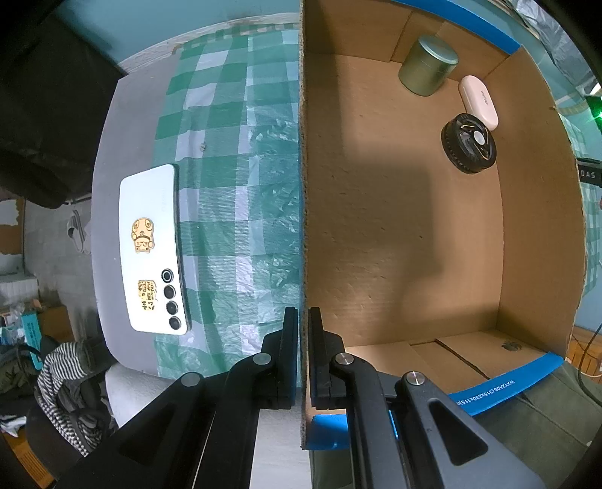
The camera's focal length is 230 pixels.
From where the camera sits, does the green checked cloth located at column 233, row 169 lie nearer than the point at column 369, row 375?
No.
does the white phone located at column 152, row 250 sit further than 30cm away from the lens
No.
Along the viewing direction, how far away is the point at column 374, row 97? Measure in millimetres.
175mm.
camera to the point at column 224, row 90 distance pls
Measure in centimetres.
17.9cm.
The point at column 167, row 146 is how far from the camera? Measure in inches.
7.2in.
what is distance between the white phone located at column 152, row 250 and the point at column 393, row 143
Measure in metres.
0.237m.
